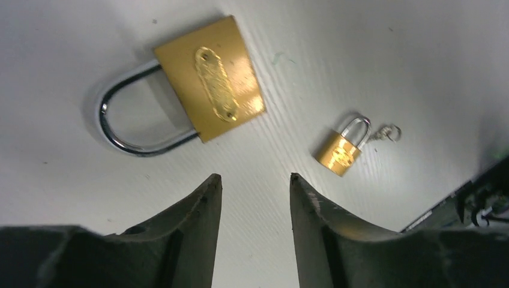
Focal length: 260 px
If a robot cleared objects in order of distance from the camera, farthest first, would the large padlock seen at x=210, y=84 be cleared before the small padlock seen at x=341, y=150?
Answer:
no
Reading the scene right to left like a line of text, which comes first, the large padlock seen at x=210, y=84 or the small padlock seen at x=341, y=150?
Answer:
the small padlock
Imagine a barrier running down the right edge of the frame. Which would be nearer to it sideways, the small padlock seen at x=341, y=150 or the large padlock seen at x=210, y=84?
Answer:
the small padlock
